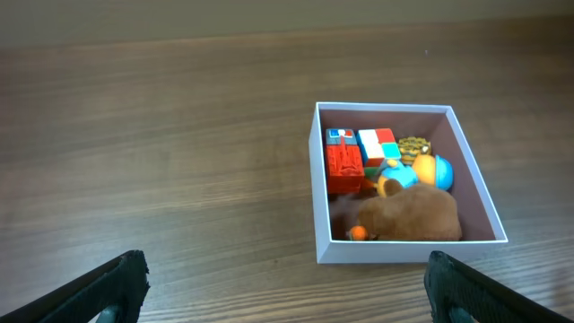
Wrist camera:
In this image, the depth of the spot at x=473, y=33 is roughly 65.1 centimetres.
Between the spot at x=531, y=213 and the spot at x=529, y=41, the one that lies farther from the camera is the spot at x=529, y=41.
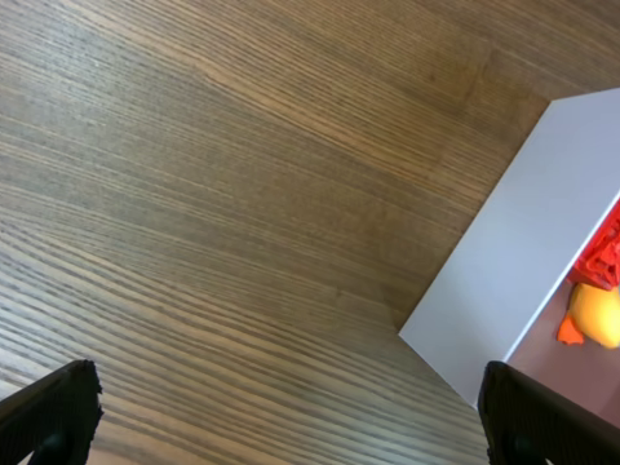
In this image, the depth of the spot at x=4, y=191 is roughly 23.2 centimetres.
Between the spot at x=407, y=284 and the spot at x=194, y=150, the one that lies farther from the camera is the spot at x=407, y=284.
